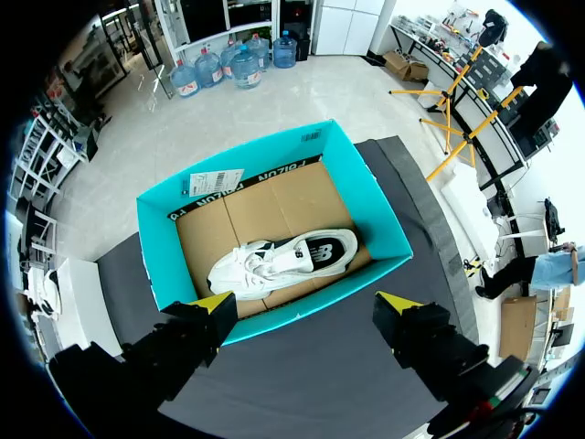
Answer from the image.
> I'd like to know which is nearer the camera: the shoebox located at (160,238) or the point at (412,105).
The shoebox located at (160,238)
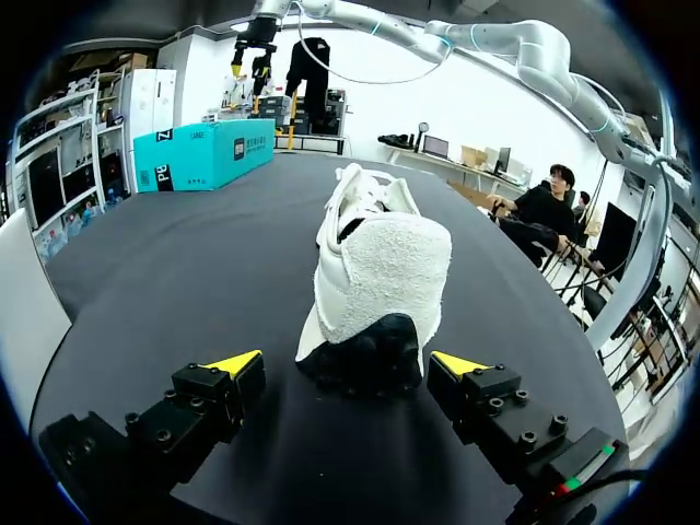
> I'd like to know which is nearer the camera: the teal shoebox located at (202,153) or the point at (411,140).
The teal shoebox located at (202,153)
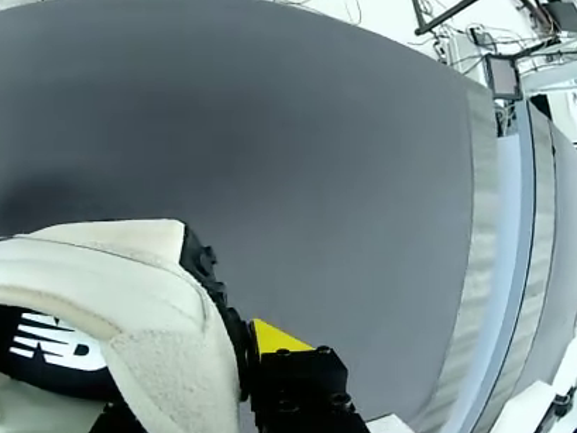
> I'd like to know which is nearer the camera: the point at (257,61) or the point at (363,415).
The point at (257,61)
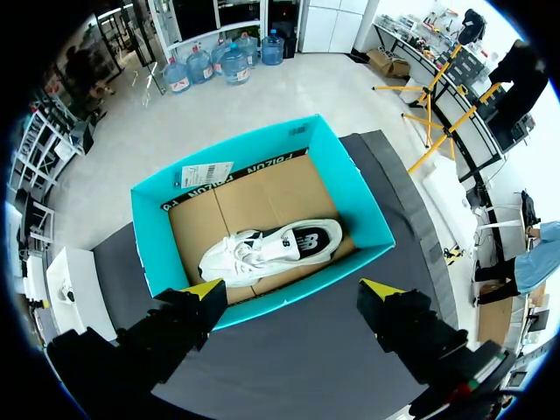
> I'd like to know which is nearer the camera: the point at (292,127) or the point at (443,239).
The point at (292,127)
